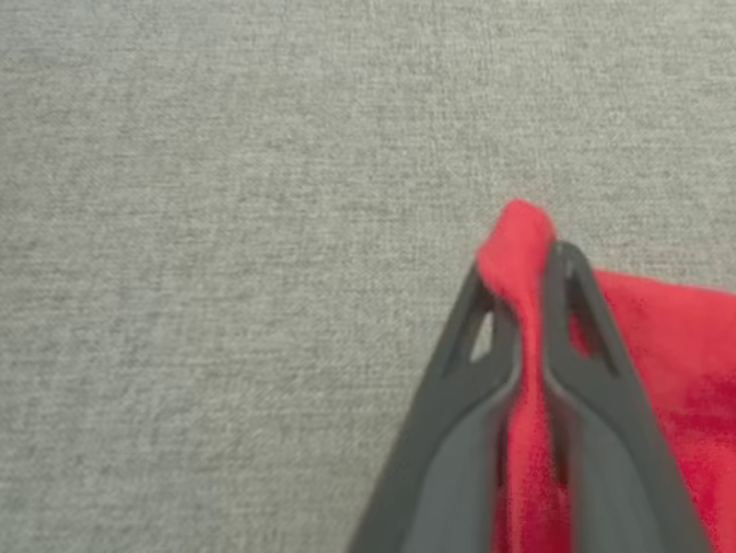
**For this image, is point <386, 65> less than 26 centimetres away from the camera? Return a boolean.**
true

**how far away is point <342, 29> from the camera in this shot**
19.0 centimetres, roughly.

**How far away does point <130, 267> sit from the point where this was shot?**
14.8 centimetres or so.

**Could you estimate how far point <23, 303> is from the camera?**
Its depth is about 14.5 centimetres.

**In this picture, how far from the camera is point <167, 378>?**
Maybe 13.3 centimetres.

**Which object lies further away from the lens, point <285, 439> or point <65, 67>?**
Probably point <65, 67>.

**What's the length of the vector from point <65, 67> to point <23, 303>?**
Roughly 7.0 centimetres.

